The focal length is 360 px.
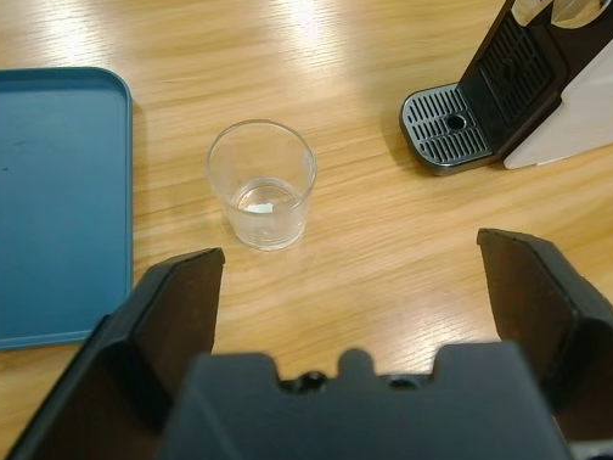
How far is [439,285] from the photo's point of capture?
12.33 inches

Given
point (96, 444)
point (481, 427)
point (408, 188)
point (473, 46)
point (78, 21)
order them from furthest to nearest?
point (473, 46) > point (78, 21) > point (408, 188) > point (96, 444) > point (481, 427)

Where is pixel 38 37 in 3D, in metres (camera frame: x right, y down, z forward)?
(-0.246, -0.176, 0.376)

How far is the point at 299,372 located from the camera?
0.912 ft

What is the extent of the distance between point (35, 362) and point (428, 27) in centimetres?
49.1

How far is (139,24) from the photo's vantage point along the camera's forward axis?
1.285 ft

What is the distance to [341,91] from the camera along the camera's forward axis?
0.383 meters

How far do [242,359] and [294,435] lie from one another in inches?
0.68

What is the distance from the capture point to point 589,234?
0.344m

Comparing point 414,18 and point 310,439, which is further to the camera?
point 414,18

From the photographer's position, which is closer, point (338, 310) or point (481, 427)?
point (481, 427)

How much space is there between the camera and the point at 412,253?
323 millimetres

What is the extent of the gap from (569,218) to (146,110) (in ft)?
1.385

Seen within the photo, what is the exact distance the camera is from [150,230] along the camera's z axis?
31.4cm

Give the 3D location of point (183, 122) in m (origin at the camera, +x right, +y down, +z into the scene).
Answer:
(-0.110, -0.095, 0.355)

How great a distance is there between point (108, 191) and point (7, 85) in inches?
5.41

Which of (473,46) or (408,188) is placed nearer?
(408,188)

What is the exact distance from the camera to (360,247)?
0.322 m

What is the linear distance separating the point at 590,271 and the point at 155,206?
41.1 centimetres

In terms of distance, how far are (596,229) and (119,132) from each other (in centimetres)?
46.6

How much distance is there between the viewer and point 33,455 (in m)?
0.058

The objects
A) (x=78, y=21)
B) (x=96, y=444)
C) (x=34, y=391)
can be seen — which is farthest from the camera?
(x=78, y=21)

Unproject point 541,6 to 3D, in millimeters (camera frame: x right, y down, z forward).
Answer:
(147, -139, 228)
